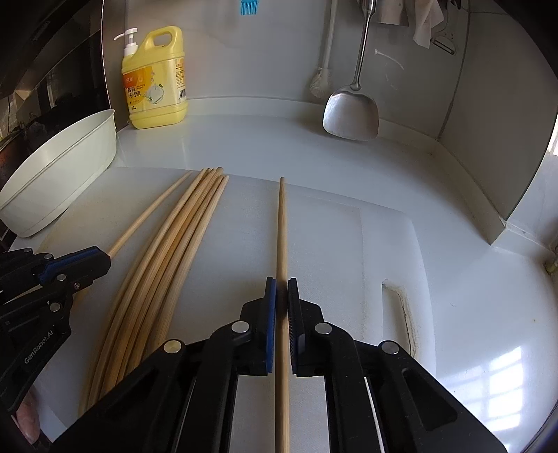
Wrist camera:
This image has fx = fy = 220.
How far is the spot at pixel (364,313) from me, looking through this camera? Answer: 12.4 centimeters or so.
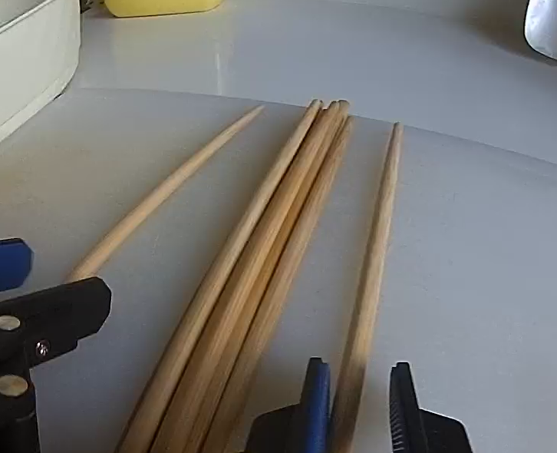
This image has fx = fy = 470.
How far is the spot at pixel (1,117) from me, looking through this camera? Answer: 24.7 centimeters or so.
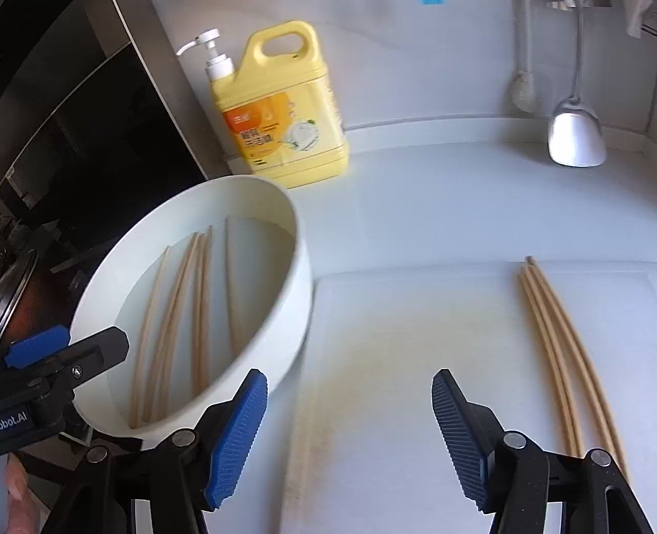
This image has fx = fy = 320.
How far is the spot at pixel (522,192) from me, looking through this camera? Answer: 31.3 centimeters or so.
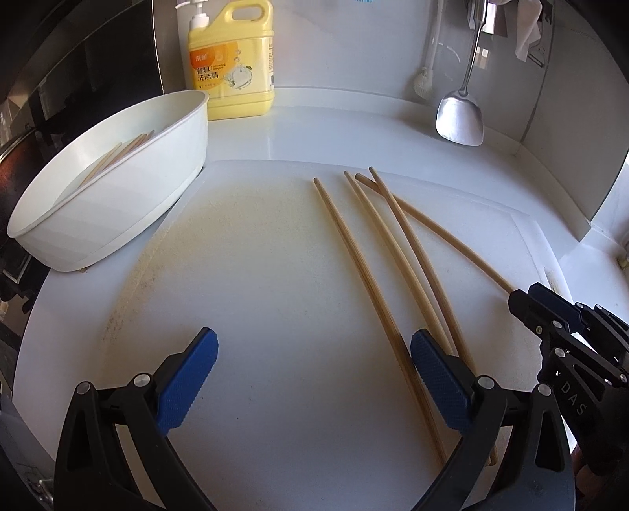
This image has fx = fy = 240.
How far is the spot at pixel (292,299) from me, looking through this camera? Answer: 13.2 centimeters or so.
